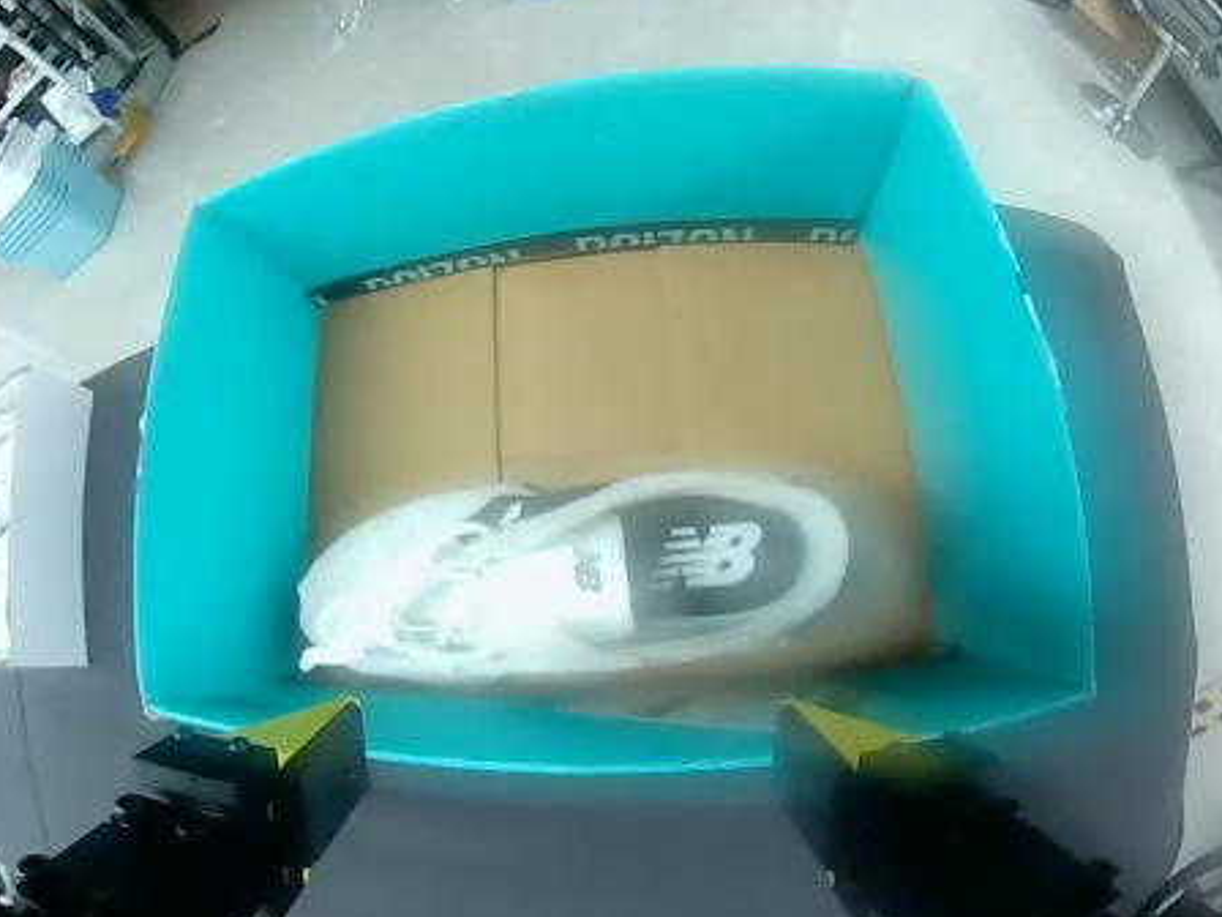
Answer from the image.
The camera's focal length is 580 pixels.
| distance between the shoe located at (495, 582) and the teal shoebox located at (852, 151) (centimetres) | 29.2 |
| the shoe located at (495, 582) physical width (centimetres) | 7.7 |
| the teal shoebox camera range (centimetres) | 24.7 |
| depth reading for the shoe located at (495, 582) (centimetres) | 24.4 |
